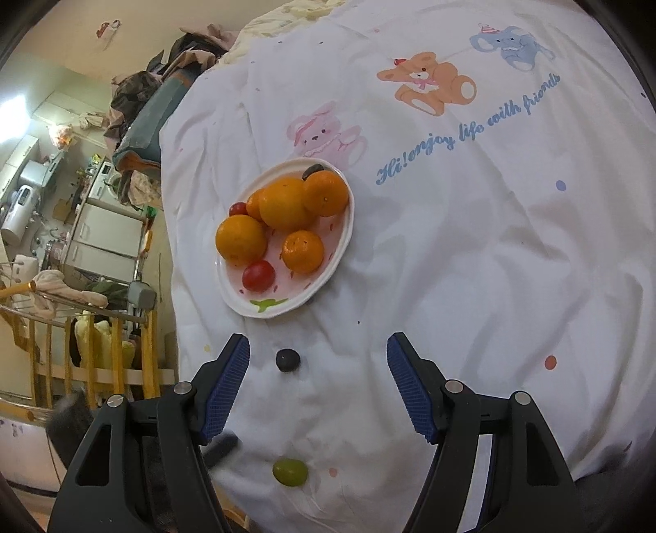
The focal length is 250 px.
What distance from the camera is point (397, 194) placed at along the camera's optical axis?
8.62 inches

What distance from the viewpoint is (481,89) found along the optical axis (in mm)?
178

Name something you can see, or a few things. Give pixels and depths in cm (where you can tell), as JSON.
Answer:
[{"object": "white oval plate", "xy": [283, 309], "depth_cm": 23.5}, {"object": "green grape", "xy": [290, 472], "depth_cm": 17.6}, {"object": "wooden rail", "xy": [91, 352]}, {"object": "sheet", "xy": [492, 266], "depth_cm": 16.1}, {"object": "dark grape", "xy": [287, 360], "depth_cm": 23.4}]

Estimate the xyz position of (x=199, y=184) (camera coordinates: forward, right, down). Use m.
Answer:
(0.425, -0.226, -0.169)

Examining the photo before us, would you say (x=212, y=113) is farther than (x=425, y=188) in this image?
Yes

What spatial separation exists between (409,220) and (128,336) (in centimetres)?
230.5

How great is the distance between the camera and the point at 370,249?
0.734 ft

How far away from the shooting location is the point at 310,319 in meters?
0.24

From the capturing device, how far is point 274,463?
0.21 metres

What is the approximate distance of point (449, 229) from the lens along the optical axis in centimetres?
17.8

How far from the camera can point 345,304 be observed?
227 millimetres

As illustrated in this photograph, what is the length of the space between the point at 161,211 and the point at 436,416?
262.2 centimetres

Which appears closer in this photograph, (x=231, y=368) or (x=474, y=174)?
(x=231, y=368)

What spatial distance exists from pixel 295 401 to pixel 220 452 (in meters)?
0.09

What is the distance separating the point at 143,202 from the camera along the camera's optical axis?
737 mm

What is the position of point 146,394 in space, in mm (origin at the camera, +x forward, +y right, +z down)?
(1123, -1026, 726)

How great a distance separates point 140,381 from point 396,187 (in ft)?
5.62

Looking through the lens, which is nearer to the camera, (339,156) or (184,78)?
(339,156)
